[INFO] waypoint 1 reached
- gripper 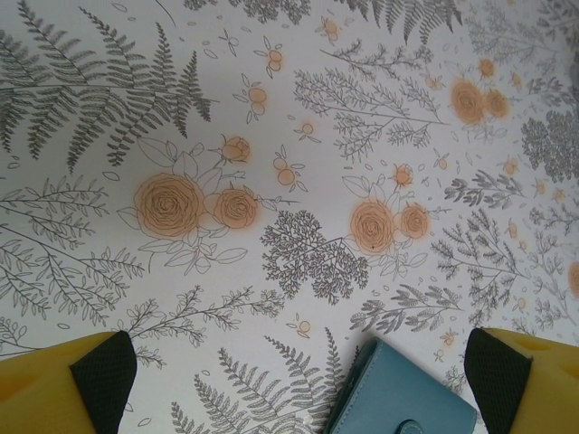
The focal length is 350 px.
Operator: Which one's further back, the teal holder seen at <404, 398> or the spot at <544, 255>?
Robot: spot at <544, 255>
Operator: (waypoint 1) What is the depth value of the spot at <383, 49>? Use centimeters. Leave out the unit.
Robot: 30.4
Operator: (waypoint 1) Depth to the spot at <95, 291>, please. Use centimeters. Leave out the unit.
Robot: 19.0
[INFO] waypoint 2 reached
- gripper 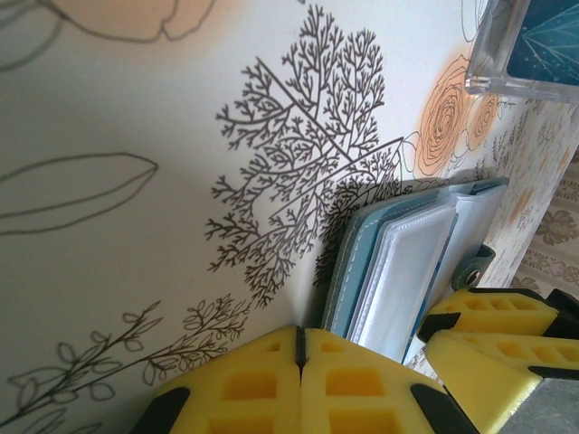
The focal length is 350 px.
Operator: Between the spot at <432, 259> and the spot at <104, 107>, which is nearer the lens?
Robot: spot at <104, 107>
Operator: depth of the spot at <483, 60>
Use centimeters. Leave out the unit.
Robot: 11.4
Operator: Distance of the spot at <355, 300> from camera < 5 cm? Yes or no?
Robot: No.
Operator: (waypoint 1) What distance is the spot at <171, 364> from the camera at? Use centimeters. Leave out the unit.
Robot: 19.9
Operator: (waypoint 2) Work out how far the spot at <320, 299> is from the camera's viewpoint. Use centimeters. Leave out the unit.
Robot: 9.9
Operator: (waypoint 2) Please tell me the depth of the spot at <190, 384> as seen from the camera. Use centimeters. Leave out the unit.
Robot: 6.4
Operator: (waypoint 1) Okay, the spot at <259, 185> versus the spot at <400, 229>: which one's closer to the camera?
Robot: spot at <259, 185>
